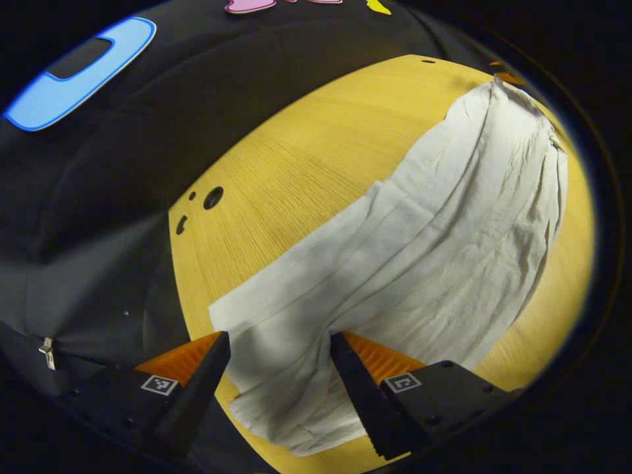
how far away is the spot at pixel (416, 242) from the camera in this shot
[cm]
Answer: 18 cm
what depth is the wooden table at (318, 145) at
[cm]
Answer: 34 cm
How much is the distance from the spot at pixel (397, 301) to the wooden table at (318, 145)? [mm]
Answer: 303 mm
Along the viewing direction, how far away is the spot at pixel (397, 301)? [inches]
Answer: 6 in
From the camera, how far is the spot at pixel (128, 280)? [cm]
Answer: 37 cm
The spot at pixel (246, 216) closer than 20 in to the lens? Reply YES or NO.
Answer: YES
